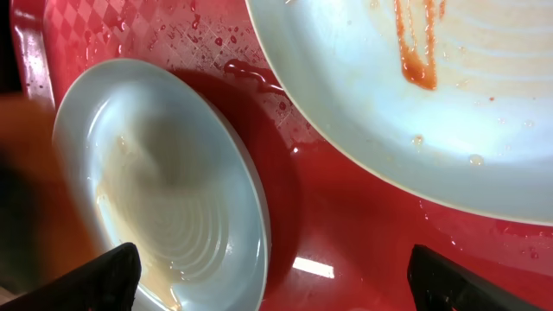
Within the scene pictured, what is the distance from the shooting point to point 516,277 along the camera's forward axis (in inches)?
4.21

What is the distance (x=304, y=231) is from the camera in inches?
5.68

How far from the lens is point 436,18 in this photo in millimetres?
98

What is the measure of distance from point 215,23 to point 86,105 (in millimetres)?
123

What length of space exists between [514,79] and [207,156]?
0.459 ft

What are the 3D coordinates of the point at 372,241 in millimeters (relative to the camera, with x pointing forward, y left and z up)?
(129, -46, -40)

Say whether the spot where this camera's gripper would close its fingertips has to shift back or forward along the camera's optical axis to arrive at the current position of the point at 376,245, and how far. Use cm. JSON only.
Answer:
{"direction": "forward", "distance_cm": 3.4}

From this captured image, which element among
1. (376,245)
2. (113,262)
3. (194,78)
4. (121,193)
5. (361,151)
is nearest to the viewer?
(113,262)

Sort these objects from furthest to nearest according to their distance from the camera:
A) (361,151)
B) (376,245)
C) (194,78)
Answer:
(194,78) → (376,245) → (361,151)

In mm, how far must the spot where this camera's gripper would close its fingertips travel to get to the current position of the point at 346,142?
51

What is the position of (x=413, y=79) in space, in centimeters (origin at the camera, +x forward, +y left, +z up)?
(10.5, -5.3, 2.8)

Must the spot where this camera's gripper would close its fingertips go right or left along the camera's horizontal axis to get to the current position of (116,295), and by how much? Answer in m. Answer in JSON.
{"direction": "left", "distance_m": 0.046}

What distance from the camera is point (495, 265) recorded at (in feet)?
0.358

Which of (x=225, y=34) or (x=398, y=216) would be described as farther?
(x=225, y=34)

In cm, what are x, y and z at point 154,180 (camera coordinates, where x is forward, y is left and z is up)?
(18.8, 8.0, -1.8)

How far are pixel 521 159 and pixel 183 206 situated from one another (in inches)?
6.67

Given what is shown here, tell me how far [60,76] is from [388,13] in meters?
0.238

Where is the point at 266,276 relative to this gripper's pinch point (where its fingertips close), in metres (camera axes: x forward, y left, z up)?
(0.055, 0.004, -0.031)

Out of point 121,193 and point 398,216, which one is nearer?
point 398,216

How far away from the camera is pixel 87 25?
0.628ft

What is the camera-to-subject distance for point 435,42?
10.0 cm

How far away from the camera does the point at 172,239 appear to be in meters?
0.190

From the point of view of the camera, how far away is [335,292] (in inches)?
5.61

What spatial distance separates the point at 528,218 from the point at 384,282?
2.55 inches

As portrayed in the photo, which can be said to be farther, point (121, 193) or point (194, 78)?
point (121, 193)

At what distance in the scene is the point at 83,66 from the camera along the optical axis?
201 millimetres

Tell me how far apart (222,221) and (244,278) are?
0.036 meters
